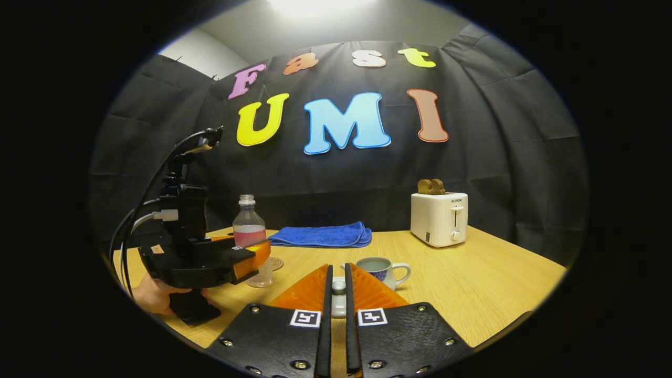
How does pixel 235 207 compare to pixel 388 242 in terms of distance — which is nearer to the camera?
pixel 388 242

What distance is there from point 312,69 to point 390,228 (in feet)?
3.143

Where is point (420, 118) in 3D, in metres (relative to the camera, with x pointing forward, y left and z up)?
(0.579, -0.351, 0.357)

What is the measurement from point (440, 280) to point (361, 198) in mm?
438

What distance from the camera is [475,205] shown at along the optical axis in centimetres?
55.0

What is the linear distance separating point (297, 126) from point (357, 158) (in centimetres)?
30.2

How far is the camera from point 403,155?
1.950 feet

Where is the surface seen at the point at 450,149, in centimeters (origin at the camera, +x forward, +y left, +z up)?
(56.9, -47.7, 20.7)

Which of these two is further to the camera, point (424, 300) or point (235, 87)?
point (235, 87)

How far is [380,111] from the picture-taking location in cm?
60.0

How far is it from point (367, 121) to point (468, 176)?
0.505 meters

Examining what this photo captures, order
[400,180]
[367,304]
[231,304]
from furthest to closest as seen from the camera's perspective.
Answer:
[400,180] → [231,304] → [367,304]

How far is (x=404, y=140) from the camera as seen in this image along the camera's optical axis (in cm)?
59.1

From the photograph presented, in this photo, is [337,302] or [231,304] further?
[231,304]

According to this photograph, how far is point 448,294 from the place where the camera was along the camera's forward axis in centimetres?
18.2

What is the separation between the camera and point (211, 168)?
2.289ft

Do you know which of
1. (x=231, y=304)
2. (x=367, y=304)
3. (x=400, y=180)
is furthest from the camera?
(x=400, y=180)

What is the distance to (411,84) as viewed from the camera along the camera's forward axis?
1.881ft

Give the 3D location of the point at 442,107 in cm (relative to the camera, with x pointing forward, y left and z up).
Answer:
(56.1, -47.9, 44.1)

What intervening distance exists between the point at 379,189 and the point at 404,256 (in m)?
0.311

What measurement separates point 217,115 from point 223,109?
0.054m

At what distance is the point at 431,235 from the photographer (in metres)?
0.390

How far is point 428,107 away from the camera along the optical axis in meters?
0.571
